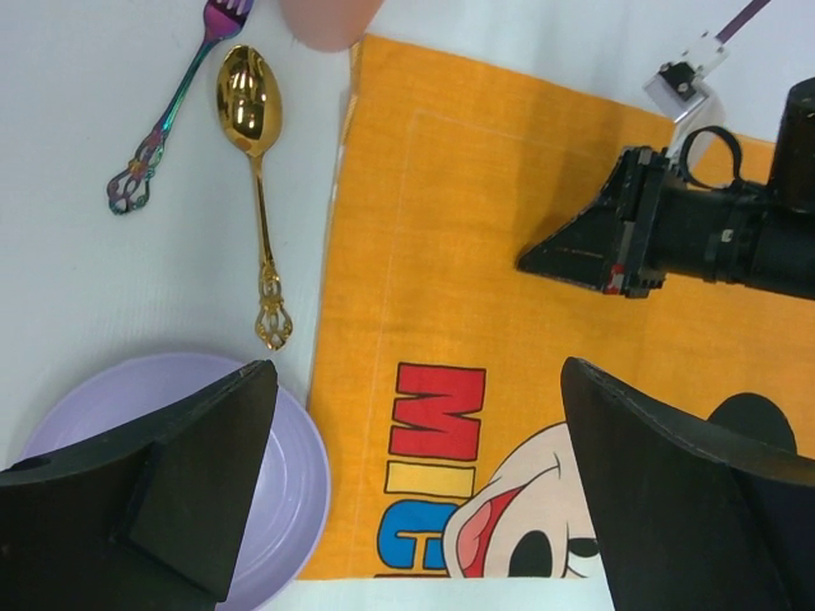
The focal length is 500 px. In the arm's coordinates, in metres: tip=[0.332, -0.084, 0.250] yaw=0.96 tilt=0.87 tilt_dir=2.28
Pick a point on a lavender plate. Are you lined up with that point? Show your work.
Lavender plate: pixel (293, 493)
Where the gripper would land if lowered straight down: (334, 321)
Gap right in the image ≈ -0.031 m
Gap up in the image ≈ -0.128 m
Image right, in the arm's axes = (cos(yaw), sin(yaw)) = (cos(0.96), sin(0.96)) = (0.574, 0.819)
Image up, in the arm's axes = (-sin(yaw), cos(yaw)) = (-0.819, 0.574)
Move = gap right × image right + gap up × image up = -0.031 × (0.574, 0.819) + (-0.128) × (-0.819, 0.574) = (0.087, -0.099) m
Target = tip + move = (0.332, -0.084) + (0.087, -0.099) = (0.419, -0.183) m
Distance to move = √(0.087² + (-0.099)²) = 0.132 m
Lined up (within 0.02 m)? 0.132 ≥ 0.02, so no
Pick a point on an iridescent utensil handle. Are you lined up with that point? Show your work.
Iridescent utensil handle: pixel (129, 187)
Where the gripper would land if lowered straight down: (334, 321)
Gap right in the image ≈ -0.136 m
Gap up in the image ≈ 0.094 m
Image right, in the arm's axes = (cos(yaw), sin(yaw)) = (cos(0.96), sin(0.96)) = (0.574, 0.819)
Image up, in the arm's axes = (-sin(yaw), cos(yaw)) = (-0.819, 0.574)
Move = gap right × image right + gap up × image up = -0.136 × (0.574, 0.819) + 0.094 × (-0.819, 0.574) = (-0.155, -0.057) m
Target = tip + move = (0.332, -0.084) + (-0.155, -0.057) = (0.177, -0.141) m
Distance to move = √((-0.155)² + (-0.057)²) = 0.165 m
Lined up (within 0.02 m)? 0.165 ≥ 0.02, so no
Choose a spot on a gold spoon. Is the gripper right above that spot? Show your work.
Gold spoon: pixel (250, 108)
Where the gripper would land if lowered straight down: (334, 321)
Gap right in the image ≈ -0.057 m
Gap up in the image ≈ 0.144 m
Image right, in the arm's axes = (cos(yaw), sin(yaw)) = (cos(0.96), sin(0.96)) = (0.574, 0.819)
Image up, in the arm's axes = (-sin(yaw), cos(yaw)) = (-0.819, 0.574)
Move = gap right × image right + gap up × image up = -0.057 × (0.574, 0.819) + 0.144 × (-0.819, 0.574) = (-0.151, 0.036) m
Target = tip + move = (0.332, -0.084) + (-0.151, 0.036) = (0.181, -0.048) m
Distance to move = √((-0.151)² + 0.036²) = 0.155 m
Lined up (within 0.02 m)? 0.155 ≥ 0.02, so no
